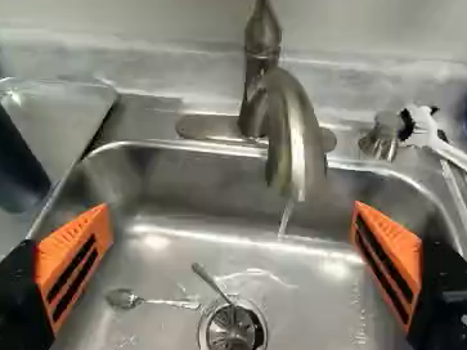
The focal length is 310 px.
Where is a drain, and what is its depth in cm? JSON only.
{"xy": [232, 328], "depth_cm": 49.5}
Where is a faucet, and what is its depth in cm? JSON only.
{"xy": [277, 112], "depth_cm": 25.8}
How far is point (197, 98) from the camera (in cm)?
56.7
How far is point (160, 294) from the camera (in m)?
0.527
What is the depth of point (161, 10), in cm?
49.0
